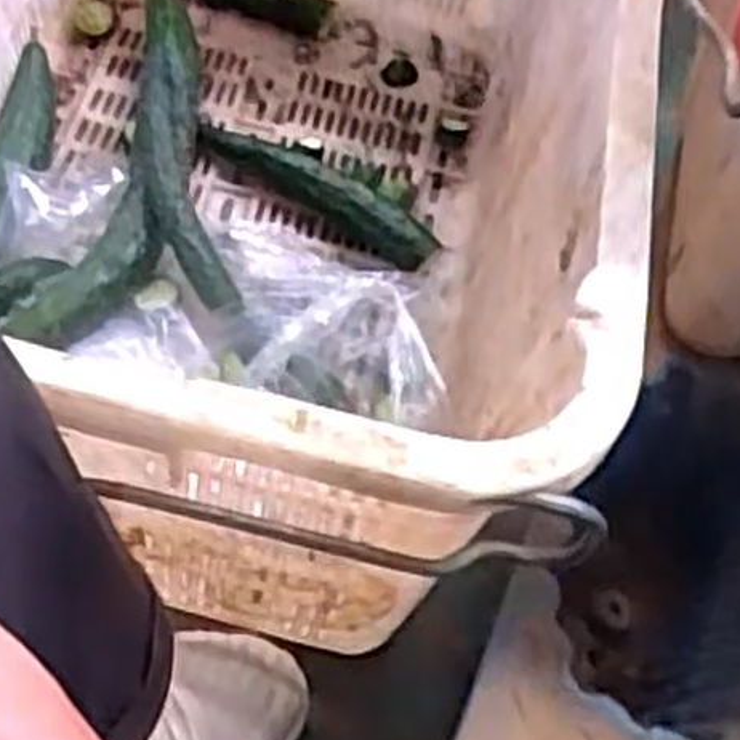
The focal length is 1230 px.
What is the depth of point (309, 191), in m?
0.963
